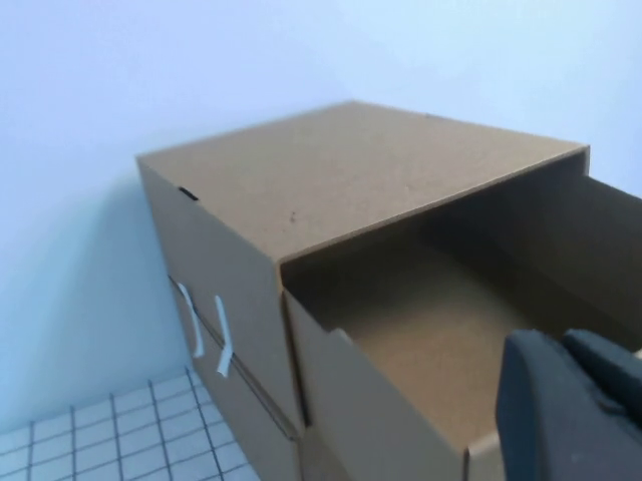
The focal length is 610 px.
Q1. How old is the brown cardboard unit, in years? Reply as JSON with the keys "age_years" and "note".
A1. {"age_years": null, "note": "The photo can't show how old the cardboard unit is."}

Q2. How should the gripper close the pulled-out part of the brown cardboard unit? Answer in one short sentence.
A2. Push its front edge gently and straight inward so the cardboard doesn't bend.

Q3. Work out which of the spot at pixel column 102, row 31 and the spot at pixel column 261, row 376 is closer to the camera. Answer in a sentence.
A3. That would be the spot at pixel column 261, row 376.

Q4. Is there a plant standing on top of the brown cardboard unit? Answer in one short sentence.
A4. No, there is no plant on top of it.

